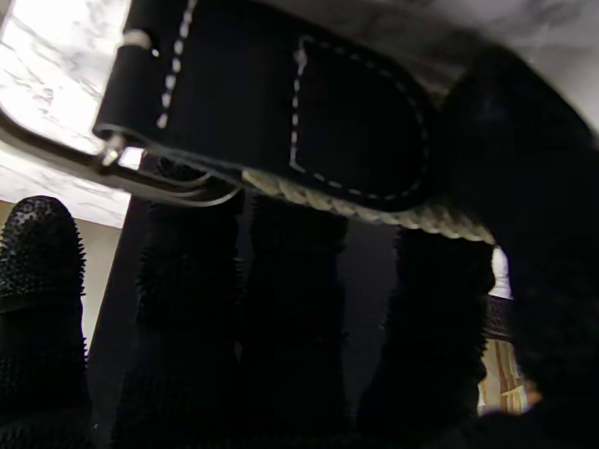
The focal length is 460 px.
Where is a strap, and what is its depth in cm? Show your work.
Location: (253, 93)
Edges: (121, 48), (430, 146)
Apparent span = √((430 − 121)² + (146 − 48)²) = 324 px
Actual span ≈ 5.8 cm
Distance from the camera = focal length × actual span / apparent span = 460 × 5.8 / 324 = 8.2 cm
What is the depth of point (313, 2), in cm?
8.0
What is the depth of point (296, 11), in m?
0.083
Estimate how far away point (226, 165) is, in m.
0.072
